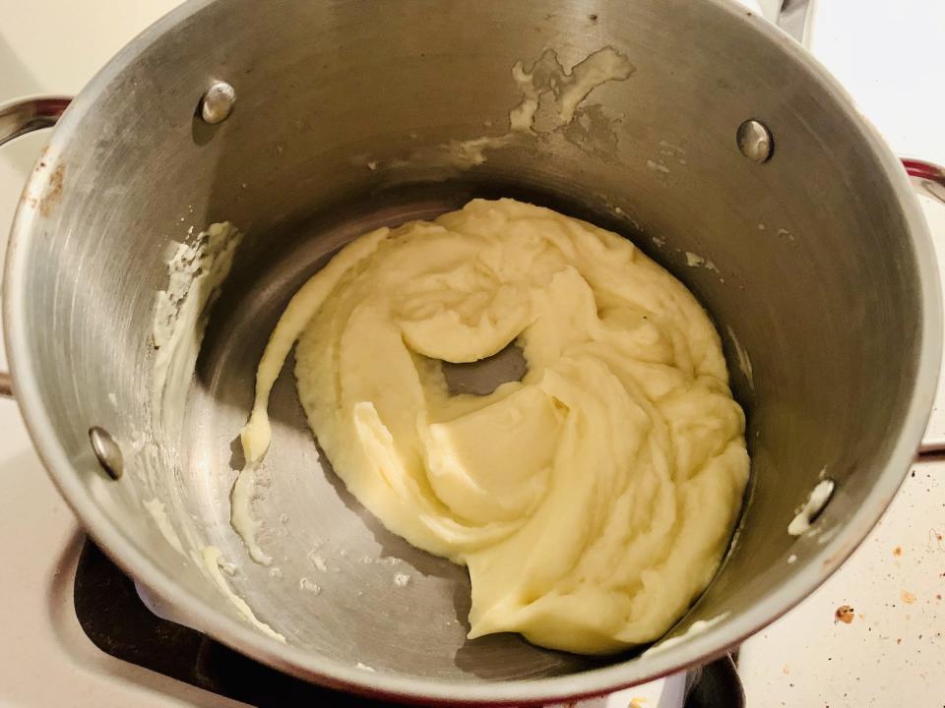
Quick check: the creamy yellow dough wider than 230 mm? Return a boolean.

false

